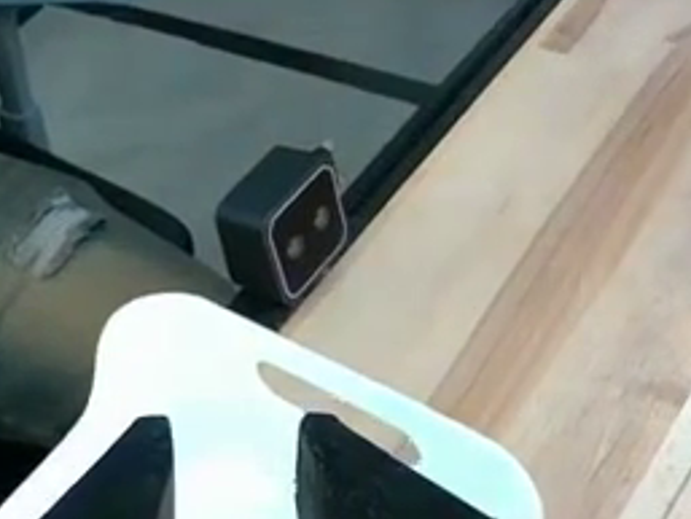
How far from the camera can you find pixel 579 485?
0.30 meters

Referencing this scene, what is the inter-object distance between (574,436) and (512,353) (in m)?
0.04

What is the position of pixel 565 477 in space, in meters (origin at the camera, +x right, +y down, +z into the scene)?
(0.072, 0.073, 0.308)

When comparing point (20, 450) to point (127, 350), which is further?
point (20, 450)

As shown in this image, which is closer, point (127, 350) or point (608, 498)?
point (127, 350)

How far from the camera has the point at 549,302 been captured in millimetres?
360

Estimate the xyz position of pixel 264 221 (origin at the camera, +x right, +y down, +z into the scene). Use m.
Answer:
(-0.031, -0.014, 0.333)

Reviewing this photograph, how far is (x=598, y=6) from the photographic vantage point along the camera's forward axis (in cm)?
49.3

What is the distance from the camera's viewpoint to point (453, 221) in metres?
0.40

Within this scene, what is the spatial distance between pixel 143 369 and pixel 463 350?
0.13 metres

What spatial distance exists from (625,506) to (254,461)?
12.0 centimetres

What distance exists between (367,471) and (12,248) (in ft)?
1.96

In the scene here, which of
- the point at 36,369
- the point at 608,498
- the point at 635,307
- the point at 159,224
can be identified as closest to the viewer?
the point at 608,498

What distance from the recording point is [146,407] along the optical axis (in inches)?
11.24

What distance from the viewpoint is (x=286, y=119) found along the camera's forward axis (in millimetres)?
1826

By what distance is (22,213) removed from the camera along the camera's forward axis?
0.65 metres

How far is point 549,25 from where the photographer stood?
486 millimetres

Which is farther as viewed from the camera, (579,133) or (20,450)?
(20,450)

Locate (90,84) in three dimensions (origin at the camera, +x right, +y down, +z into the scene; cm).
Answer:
(-59.7, -41.1, 200.8)

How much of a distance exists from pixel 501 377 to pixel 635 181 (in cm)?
11.7

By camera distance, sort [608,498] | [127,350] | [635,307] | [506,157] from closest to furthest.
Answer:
1. [127,350]
2. [608,498]
3. [635,307]
4. [506,157]

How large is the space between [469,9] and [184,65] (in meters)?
0.63

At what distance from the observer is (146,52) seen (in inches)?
81.33
